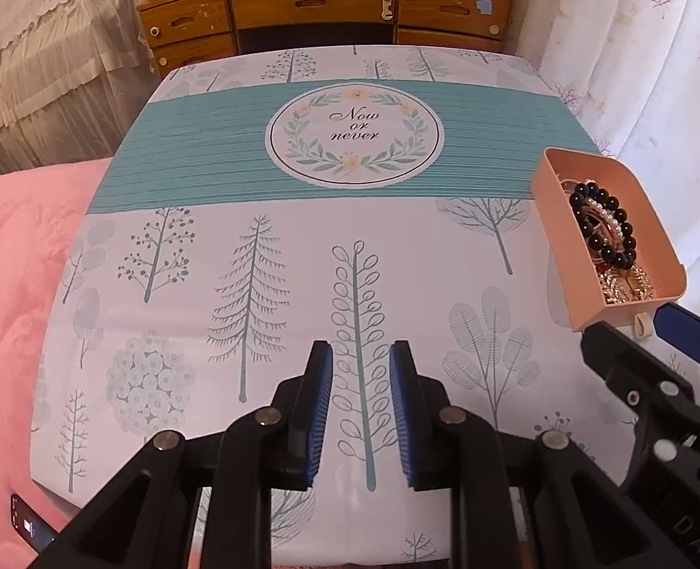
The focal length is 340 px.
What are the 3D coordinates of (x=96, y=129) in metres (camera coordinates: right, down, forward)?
(-1.035, -0.598, 0.986)

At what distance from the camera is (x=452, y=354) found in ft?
0.776

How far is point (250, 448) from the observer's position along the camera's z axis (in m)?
0.068

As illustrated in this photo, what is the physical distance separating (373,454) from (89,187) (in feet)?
2.251

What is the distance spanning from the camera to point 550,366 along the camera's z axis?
8.89 inches

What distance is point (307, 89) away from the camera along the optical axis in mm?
404

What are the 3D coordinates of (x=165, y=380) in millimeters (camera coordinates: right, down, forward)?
(-144, 77, 231)

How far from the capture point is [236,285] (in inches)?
10.55

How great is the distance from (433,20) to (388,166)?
2.596ft

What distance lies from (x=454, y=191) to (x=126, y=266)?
1.078 ft

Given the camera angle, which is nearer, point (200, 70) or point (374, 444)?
point (374, 444)

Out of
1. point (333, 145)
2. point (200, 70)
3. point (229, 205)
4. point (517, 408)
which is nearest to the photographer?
point (517, 408)

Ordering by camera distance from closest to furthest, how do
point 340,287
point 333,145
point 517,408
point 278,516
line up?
point 278,516 → point 517,408 → point 340,287 → point 333,145

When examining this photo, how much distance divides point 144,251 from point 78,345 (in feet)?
0.379

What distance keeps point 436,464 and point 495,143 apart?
37.5cm

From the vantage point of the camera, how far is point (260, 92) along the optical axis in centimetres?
40.7

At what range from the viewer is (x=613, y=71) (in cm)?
37.4

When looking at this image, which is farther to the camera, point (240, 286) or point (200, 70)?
point (200, 70)

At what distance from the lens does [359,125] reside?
0.360m

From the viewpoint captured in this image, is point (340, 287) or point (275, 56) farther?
point (275, 56)

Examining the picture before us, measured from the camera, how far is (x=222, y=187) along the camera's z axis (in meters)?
0.320

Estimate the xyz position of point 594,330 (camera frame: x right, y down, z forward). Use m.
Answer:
(0.091, 0.019, 0.104)

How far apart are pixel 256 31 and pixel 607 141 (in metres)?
1.002
